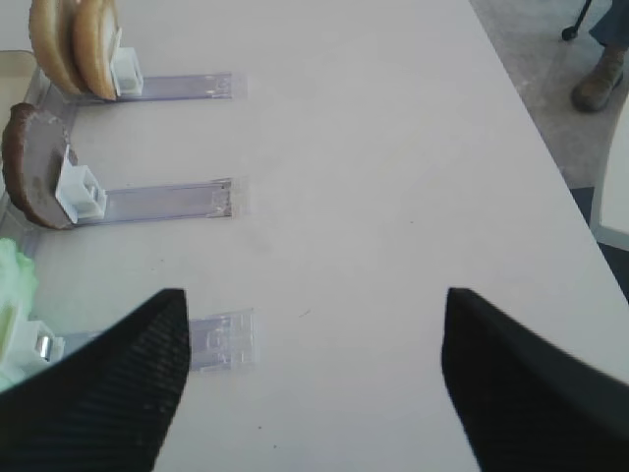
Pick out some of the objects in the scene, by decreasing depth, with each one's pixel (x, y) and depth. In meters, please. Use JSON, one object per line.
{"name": "brown boot", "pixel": [592, 94], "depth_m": 1.847}
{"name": "clear plastic strip", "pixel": [221, 86], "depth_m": 0.487}
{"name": "clear plastic strip", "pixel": [49, 98], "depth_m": 0.466}
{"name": "white plastic clip", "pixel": [128, 79], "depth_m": 0.459}
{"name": "clear plastic strip", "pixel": [210, 200], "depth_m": 0.399}
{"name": "toy burger bun", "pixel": [95, 23], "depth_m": 0.396}
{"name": "toy burger bun", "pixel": [50, 23], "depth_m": 0.388}
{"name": "clear plastic strip", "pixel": [14, 225], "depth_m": 0.382}
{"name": "white plastic clip", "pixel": [78, 192], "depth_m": 0.360}
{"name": "toy burger bun", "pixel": [34, 142], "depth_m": 0.327}
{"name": "clear plastic strip", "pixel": [221, 341], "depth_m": 0.326}
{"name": "white plastic clip", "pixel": [28, 347], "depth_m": 0.285}

